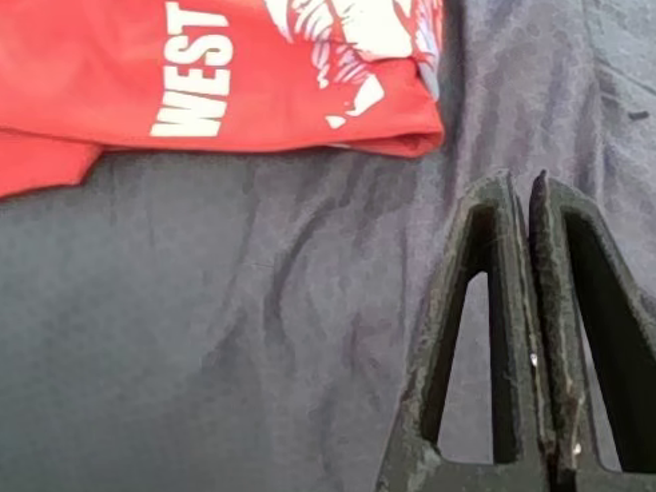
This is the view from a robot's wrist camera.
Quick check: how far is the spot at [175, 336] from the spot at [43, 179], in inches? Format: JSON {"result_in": 3.2}
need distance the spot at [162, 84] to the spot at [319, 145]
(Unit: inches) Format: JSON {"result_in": 2.6}
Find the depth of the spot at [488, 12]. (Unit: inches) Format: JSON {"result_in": 15.0}
